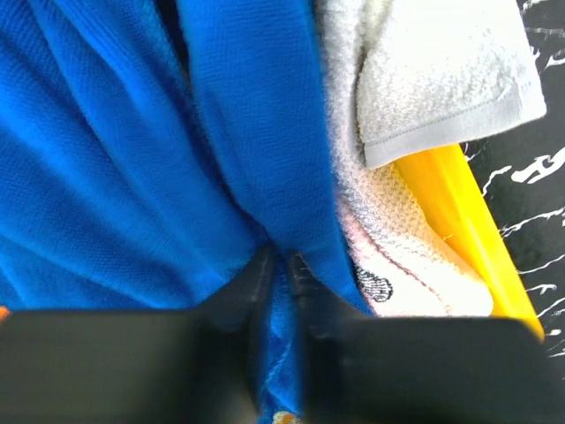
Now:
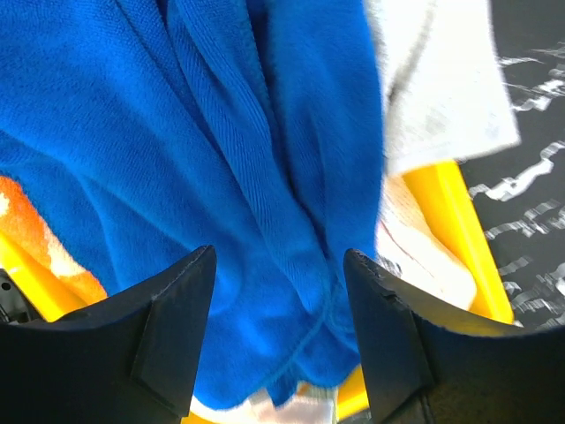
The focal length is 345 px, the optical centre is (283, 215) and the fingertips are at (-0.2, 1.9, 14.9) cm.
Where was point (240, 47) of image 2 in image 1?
[131, 12]
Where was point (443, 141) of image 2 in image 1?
[437, 118]
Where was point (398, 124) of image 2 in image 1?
[373, 99]
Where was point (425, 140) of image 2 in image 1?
[411, 117]
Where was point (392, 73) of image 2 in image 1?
[357, 28]
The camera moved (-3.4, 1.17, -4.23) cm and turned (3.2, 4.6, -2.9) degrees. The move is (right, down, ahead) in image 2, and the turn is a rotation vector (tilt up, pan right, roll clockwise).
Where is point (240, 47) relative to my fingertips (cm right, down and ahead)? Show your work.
Same point in image 1: (131, 12)
Lens distortion: small
Corrected for the turn = (131, 12) rotated by (-3.2, -4.6, 2.9) degrees = (112, 22)
Disparity in x = 112 - 240 = -128 px
Pixels from centre = 112 - 283 = -171 px
Depth = (focal length * move right - pixels from centre * move ahead) / disparity = (345 * (-3.4) - (-171) * (-4.23)) / (-128) = (-1173 - 723.33) / (-128) = -1896.33 / (-128) = 14.8 cm
Right of the camera = (x - centre x) * depth / focal length = (240 - 283) * 14.8 / 345 = -1.8 cm
Down from the camera = (y - centre y) * depth / focal length = (47 - 215) * 14.8 / 345 = -7.2 cm
From the fingertips = (right, down, depth) - fingertips = (-1.8, -7.2, 14.8) - (-0.2, 1.9, 14.9) = (-1.6, -9.1, -0.1) cm
Is that point where the fingertips would close? no
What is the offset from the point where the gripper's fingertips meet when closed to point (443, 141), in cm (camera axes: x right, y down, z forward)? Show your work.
Same point in image 1: (437, 118)
Lens distortion: small
Corrected for the turn = (437, 118) rotated by (-3.2, -4.6, 2.9) degrees = (407, 148)
Disparity in x = 407 - 443 = -36 px
Pixels from centre = 407 - 283 = 124 px
Depth = (focal length * move right - pixels from centre * move ahead) / disparity = (345 * (-3.4) - 124 * (-4.23)) / (-36) = (-1173 - (-524.52)) / (-36) = -648.48 / (-36) = 18.0 cm
Right of the camera = (x - centre x) * depth / focal length = (443 - 283) * 18.0 / 345 = 8.3 cm
Down from the camera = (y - centre y) * depth / focal length = (141 - 215) * 18.0 / 345 = -3.9 cm
From the fingertips = (right, down, depth) - fingertips = (8.3, -3.9, 18.0) - (-0.2, 1.9, 14.9) = (8.5, -5.8, 3.1) cm
Is that point where the fingertips would close? no
